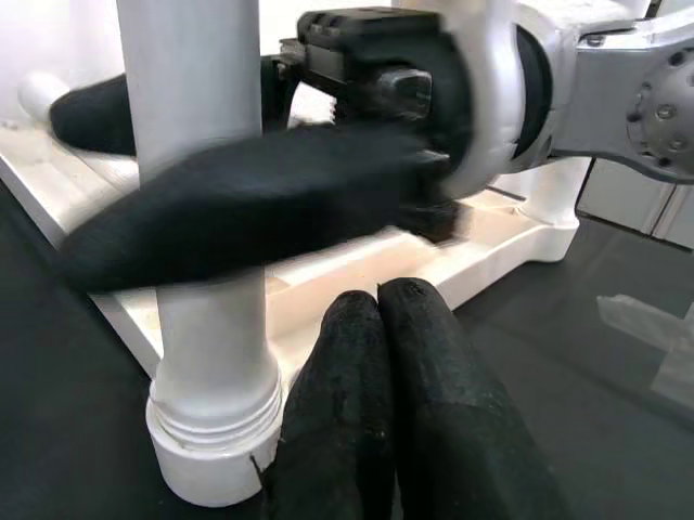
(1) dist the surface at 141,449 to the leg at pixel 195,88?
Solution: roughly 6.4 in
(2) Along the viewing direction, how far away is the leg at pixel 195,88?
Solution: It's about 4.0 in away.
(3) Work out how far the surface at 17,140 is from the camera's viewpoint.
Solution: Depth: 16.6 in.
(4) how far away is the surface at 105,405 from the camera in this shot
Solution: The camera is 8.2 in from the surface at 105,405.
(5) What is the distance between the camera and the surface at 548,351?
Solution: The camera is 11.1 in from the surface at 548,351.
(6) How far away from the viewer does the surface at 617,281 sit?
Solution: Close to 14.6 in.
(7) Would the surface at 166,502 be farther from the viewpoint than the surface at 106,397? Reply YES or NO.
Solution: NO
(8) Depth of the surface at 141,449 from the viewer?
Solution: About 7.5 in.
